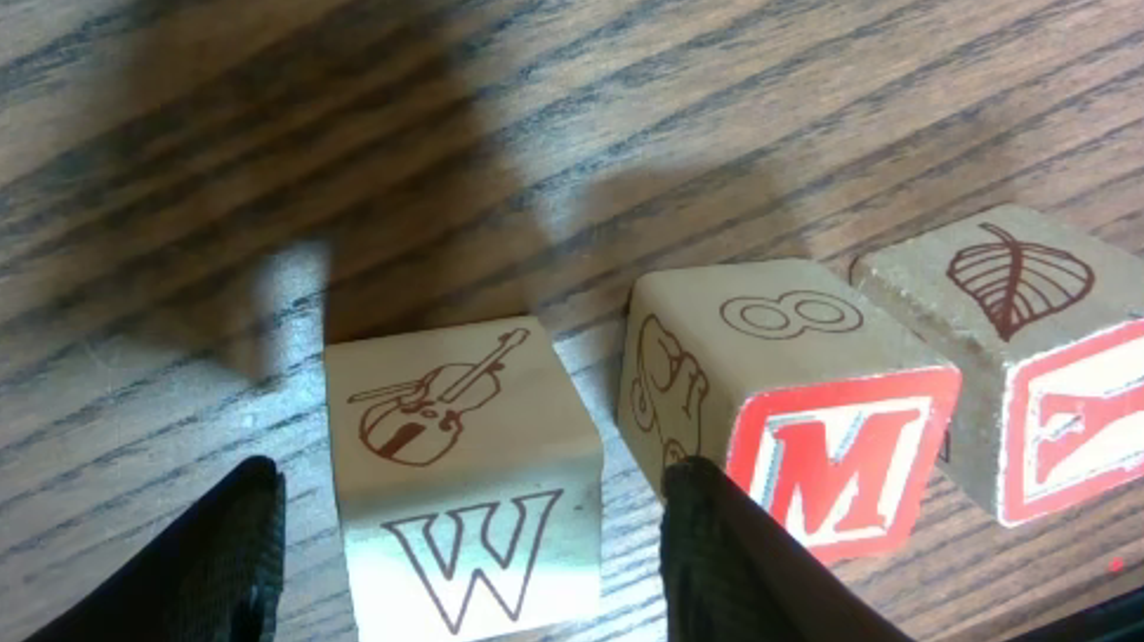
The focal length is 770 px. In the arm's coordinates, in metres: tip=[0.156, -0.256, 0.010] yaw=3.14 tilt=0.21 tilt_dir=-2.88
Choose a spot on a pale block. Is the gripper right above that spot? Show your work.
Pale block: at (784, 383)
Spot straight below the gripper: (457, 500)
Offset right in the image ≈ 0.036 m
Offset up in the image ≈ 0.018 m
Image right, in the arm's axes = (cos(yaw), sin(yaw)) = (cos(3.14), sin(3.14)) = (-1.000, 0.002)
Image up, in the arm's axes = (-sin(yaw), cos(yaw)) = (-0.002, -1.000)
Move = offset right × image right + offset up × image up = 0.036 × (-1.000, 0.002) + 0.018 × (-0.002, -1.000) = (-0.036, -0.018) m
Target = tip + move = (0.156, -0.256) + (-0.036, -0.018) = (0.120, -0.274) m
Distance to move = √((-0.036)² + (-0.018)²) = 0.040 m
Lined up (within 0.02 m)? 0.040 ≥ 0.02, so no
